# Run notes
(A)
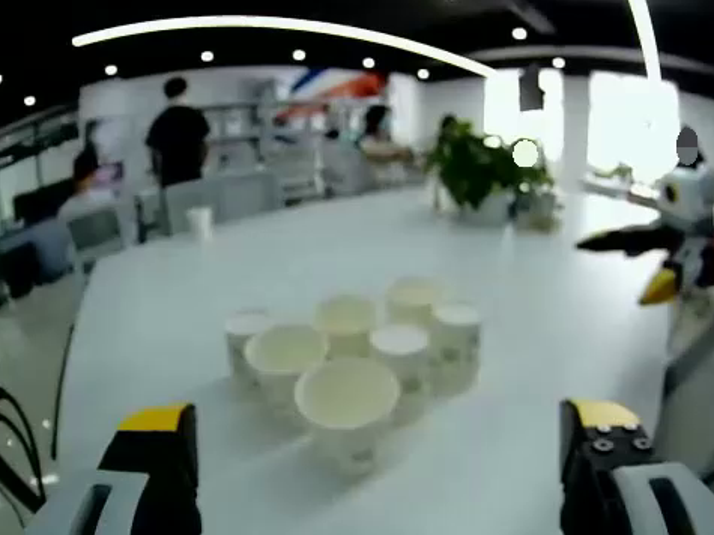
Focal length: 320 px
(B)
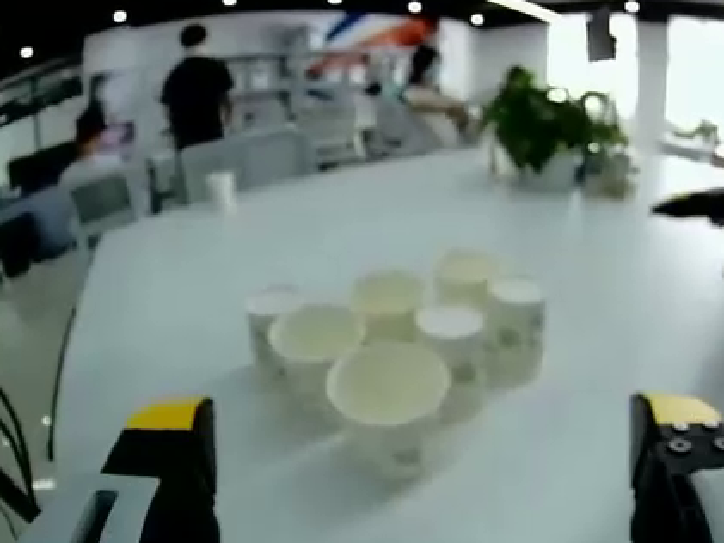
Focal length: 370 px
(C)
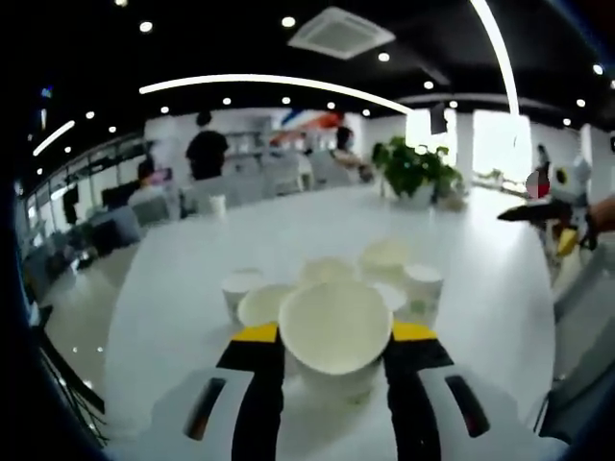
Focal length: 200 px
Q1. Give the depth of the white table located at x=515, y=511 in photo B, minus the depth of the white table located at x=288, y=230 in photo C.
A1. -0.40 metres.

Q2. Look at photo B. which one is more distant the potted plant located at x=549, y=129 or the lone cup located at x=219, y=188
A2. The lone cup.

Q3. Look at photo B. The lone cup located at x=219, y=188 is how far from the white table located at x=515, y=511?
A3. 0.89 metres.

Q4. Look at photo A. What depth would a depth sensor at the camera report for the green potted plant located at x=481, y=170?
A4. 0.79 metres.

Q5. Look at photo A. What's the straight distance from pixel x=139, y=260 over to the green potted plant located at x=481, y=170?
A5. 0.97 metres.

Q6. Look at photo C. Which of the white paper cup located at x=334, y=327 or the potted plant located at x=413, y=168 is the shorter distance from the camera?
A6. The white paper cup.

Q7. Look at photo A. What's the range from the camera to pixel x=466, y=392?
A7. 0.30 metres.

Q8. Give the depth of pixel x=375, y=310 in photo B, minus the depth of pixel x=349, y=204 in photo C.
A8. -0.60 metres.

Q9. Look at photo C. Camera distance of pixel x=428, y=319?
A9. 0.21 metres.

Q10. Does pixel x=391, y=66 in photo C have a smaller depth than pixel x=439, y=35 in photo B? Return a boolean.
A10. True

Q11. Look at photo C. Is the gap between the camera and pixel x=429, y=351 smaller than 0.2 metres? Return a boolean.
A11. True

